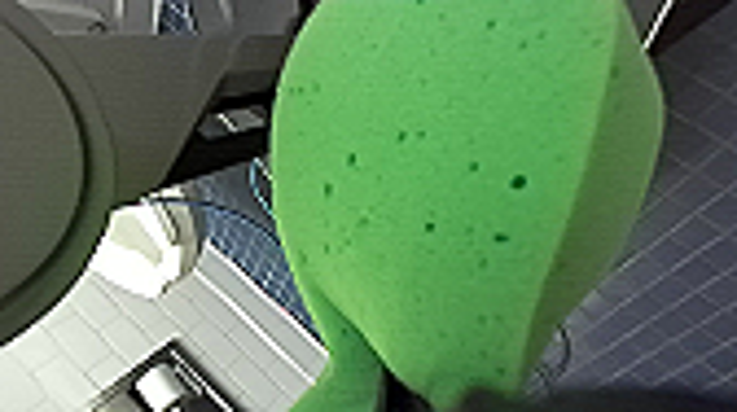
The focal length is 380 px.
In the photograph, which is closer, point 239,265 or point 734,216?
point 734,216

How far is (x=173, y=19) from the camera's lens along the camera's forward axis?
988mm

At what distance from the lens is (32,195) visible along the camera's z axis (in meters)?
0.120

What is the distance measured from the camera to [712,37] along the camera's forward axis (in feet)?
1.720

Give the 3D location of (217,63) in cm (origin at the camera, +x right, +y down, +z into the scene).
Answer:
(-8.1, -8.4, 21.9)

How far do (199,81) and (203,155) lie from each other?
0.043 m

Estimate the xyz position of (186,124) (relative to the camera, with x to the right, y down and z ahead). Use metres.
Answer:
(-0.093, -0.046, 0.206)

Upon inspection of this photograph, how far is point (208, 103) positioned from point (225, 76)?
0.020 metres

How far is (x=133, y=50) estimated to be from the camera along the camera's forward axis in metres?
0.183

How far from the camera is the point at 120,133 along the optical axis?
0.181m

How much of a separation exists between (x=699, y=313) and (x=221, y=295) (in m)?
1.130

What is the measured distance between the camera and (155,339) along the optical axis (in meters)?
1.054

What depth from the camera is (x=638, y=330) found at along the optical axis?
2.412 ft

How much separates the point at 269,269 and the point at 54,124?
1098mm

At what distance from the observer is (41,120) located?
0.402ft

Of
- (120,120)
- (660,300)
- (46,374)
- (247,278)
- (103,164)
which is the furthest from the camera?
(247,278)
